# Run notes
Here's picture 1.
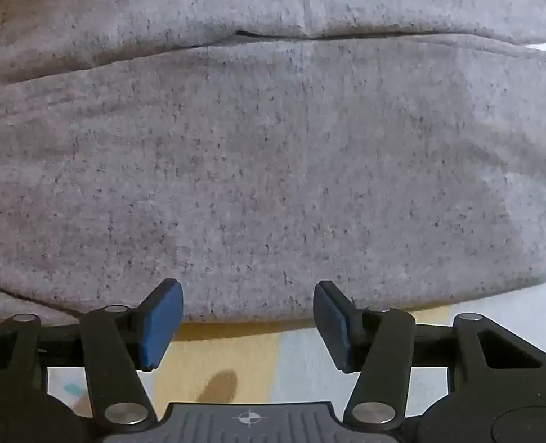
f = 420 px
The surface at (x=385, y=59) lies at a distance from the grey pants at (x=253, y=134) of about 4.4 inches.
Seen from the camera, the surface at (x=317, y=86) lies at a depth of 10.3 inches.
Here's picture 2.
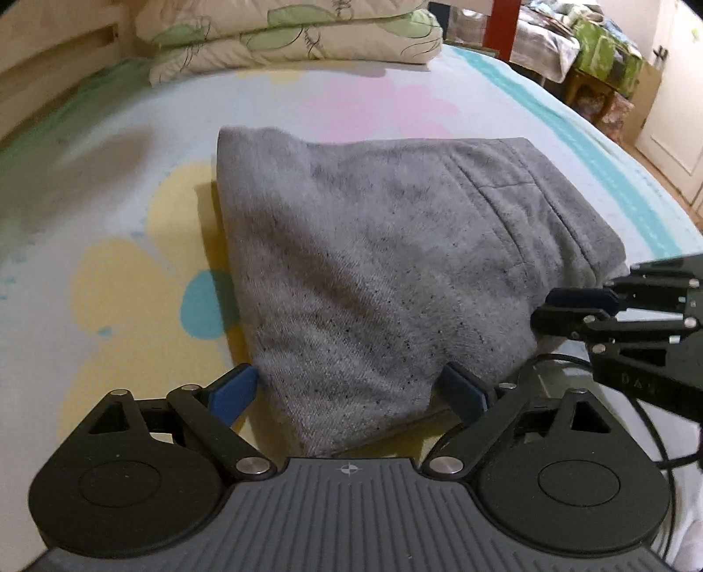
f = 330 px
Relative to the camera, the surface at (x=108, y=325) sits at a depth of 6.6 inches.
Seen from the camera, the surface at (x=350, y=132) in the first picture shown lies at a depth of 9.9 inches.
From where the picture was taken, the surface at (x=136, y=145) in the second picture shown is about 12.7 inches away.
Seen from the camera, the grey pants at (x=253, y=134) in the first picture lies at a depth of 9.8 inches.
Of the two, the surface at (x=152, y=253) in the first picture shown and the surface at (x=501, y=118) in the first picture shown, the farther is the surface at (x=501, y=118) in the first picture shown.
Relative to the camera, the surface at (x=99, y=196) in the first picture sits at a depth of 9.2 inches.
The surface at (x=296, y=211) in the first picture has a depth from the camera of 9.1 inches.
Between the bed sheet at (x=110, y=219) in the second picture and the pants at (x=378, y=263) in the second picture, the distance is 9.4 inches.
